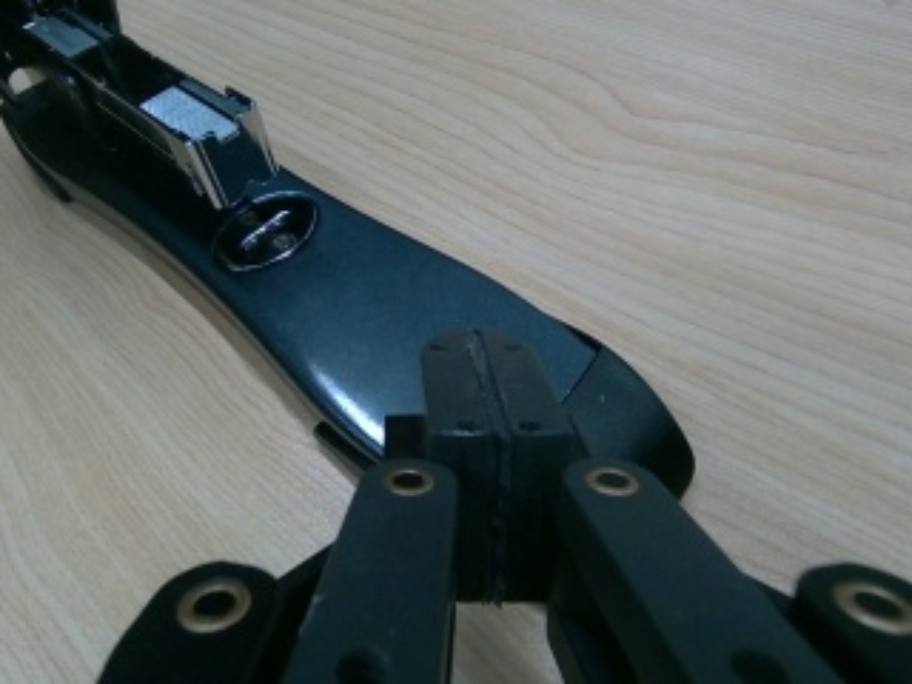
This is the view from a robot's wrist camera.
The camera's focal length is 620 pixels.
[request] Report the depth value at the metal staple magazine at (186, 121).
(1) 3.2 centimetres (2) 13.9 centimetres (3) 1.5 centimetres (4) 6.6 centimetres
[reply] 2
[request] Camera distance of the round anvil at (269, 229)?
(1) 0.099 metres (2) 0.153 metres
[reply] 2
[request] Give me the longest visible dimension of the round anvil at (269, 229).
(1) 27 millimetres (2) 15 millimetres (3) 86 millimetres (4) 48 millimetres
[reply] 1
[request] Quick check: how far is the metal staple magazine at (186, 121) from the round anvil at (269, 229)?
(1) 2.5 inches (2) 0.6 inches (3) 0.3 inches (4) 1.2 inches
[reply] 4
